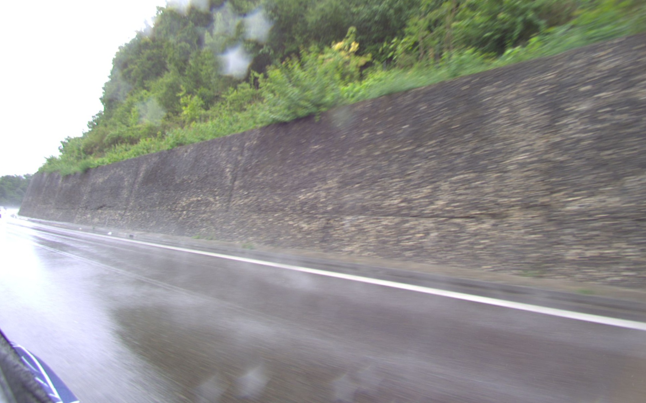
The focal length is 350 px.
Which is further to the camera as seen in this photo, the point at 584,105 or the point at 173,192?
the point at 173,192

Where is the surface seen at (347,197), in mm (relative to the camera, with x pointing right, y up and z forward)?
(627, 96, 8992)

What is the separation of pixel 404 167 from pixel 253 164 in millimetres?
5964

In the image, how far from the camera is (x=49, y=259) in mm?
9258

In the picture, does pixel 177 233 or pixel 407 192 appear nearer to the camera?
pixel 407 192

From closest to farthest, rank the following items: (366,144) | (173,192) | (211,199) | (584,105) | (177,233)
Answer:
(584,105) < (366,144) < (211,199) < (177,233) < (173,192)

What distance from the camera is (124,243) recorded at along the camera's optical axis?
13545mm

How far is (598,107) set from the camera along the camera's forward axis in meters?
5.98

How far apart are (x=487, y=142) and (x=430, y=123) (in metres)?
1.40

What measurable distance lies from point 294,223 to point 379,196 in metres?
2.77

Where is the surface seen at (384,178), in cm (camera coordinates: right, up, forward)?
(149, 54, 839)

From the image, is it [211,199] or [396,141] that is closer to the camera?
[396,141]

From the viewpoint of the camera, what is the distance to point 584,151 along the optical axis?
5.95 metres

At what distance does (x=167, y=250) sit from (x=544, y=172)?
1037 centimetres

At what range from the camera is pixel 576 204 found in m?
5.83

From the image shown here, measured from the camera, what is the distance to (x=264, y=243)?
417 inches

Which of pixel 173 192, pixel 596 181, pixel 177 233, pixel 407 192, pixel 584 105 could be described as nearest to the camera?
pixel 596 181

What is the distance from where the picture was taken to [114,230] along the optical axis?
1928 cm

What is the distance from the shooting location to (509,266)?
628cm

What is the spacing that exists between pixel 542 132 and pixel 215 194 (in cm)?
1067

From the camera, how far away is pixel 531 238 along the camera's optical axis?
6131mm

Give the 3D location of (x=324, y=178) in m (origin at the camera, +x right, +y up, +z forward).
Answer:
(0.03, 0.61, 9.67)

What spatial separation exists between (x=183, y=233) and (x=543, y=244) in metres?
12.6
